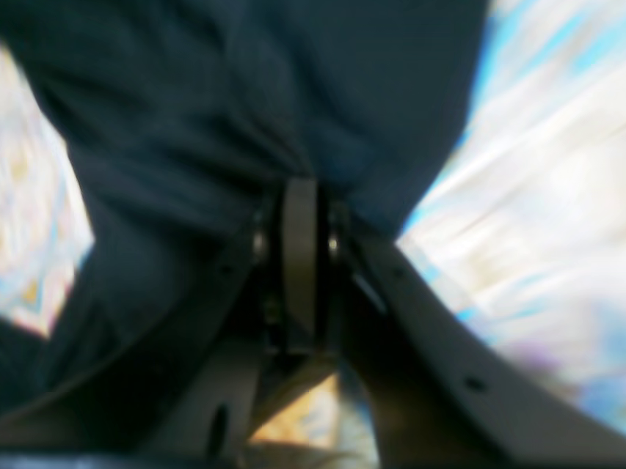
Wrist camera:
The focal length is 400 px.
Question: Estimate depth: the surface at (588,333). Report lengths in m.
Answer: 0.126 meters

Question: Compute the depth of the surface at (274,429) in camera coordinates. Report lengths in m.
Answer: 0.152 meters

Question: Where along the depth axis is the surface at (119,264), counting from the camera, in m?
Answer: 0.173 meters

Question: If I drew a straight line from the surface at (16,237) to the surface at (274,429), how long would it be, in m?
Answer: 0.189 meters

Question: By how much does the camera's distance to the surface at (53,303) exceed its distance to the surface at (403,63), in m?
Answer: 0.061 meters

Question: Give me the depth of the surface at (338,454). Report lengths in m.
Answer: 0.150 meters

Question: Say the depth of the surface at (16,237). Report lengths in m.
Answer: 0.229 meters

